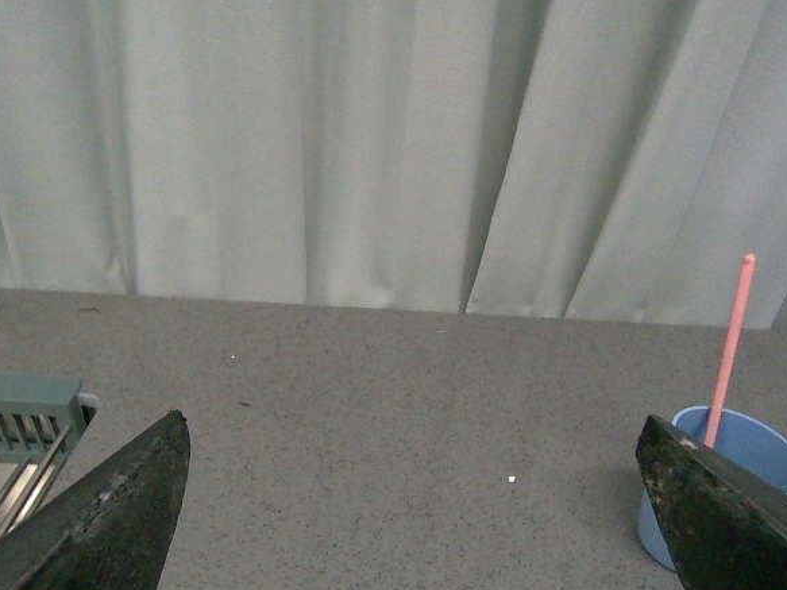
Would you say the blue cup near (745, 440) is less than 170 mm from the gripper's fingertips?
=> No.
